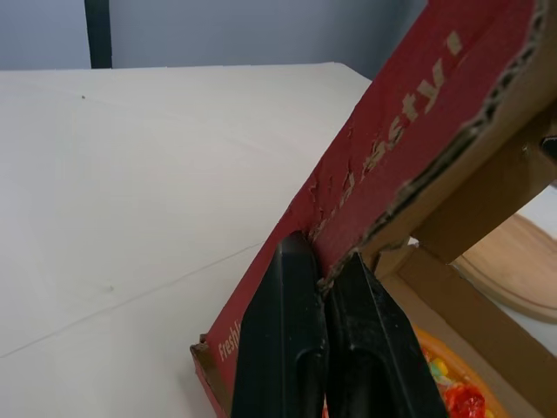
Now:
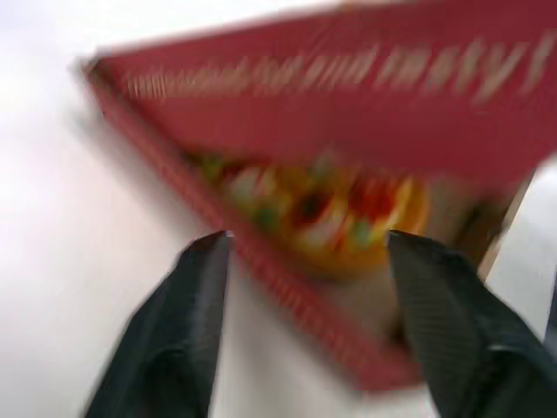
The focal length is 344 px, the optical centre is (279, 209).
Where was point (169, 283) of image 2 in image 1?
on the gripper
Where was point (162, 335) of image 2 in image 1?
on the gripper
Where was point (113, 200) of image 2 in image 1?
out of view
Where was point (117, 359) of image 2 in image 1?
on the gripper
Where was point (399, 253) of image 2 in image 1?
on the gripper
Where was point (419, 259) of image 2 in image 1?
on the gripper
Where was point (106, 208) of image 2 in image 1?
out of view
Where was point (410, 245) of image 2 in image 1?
on the gripper
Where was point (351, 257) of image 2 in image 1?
out of view
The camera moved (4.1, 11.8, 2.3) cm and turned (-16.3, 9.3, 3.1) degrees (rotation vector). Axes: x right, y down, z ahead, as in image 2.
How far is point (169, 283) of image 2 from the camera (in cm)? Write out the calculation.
Match in image 1: it moves with the camera, so can't triangulate
Depth ≈ 7.2 cm
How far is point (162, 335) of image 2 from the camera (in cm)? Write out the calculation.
Match in image 1: it moves with the camera, so can't triangulate
Depth ≈ 6.1 cm
